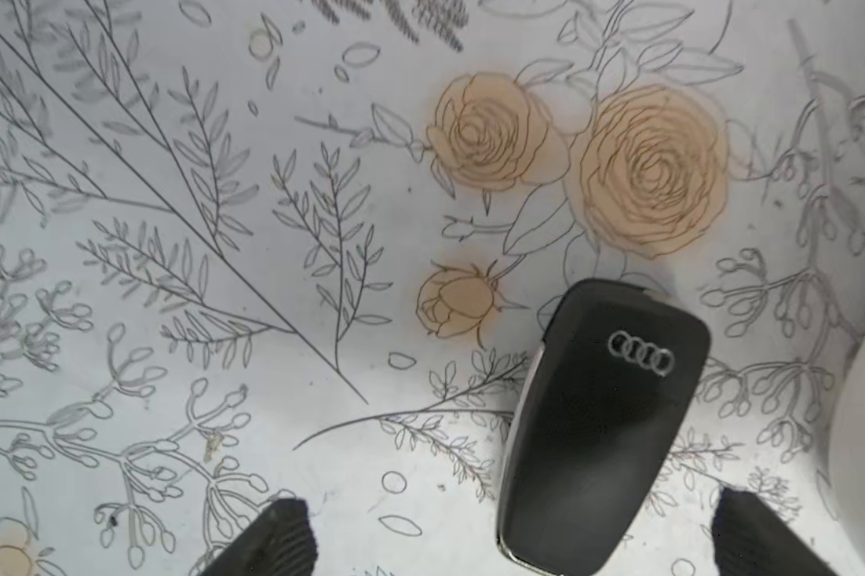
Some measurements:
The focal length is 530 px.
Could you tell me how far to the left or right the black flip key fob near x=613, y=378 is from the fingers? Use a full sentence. The left/right displacement of the black flip key fob relative to the tool tip is 0.023 m to the right.
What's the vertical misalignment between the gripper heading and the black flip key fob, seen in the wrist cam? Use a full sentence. In the gripper frame, the black flip key fob's up/down displacement from the approach line is 0.008 m up.
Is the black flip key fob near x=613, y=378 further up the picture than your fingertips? Yes.
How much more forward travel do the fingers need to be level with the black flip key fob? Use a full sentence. Along where the gripper points, the separation between its tips and the black flip key fob is 0.024 m.
